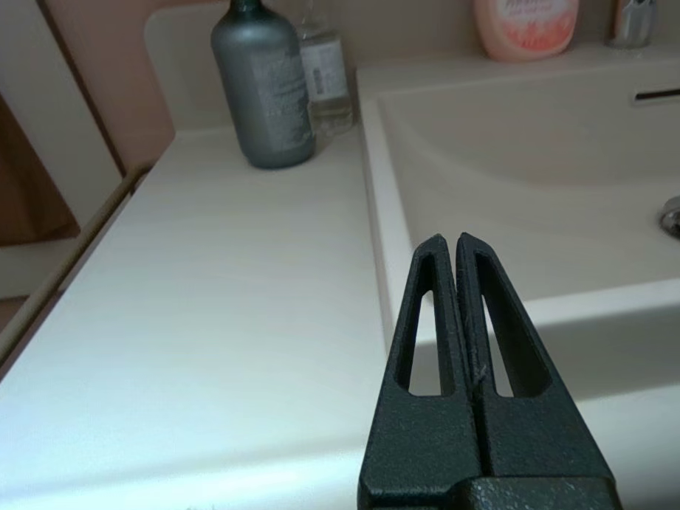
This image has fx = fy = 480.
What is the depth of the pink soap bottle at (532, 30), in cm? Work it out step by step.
True size ≈ 10.3 cm
Opposite edges: (479, 30), (574, 30)
Apparent size = 574 − 479 = 95 px
Depth = focal length × true size / apparent size = 480 × 10.3 / 95 = 52.0 cm
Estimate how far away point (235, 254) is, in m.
0.364
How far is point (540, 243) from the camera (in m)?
0.434
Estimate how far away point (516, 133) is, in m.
0.489
